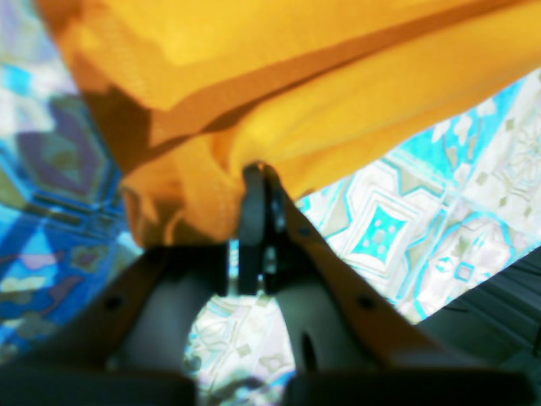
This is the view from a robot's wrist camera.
Along the camera's viewing axis, the spot at pixel 92,77 is 101 millimeters out.
Straight-line distance, the spot at pixel 57,127 to the spot at pixel 523,273: 385 millimeters.
The spot at pixel 523,273 sits 305 millimeters from the camera.
Between the spot at pixel 57,127 and the spot at pixel 401,135, the one that lies farther from the camera is the spot at pixel 401,135.
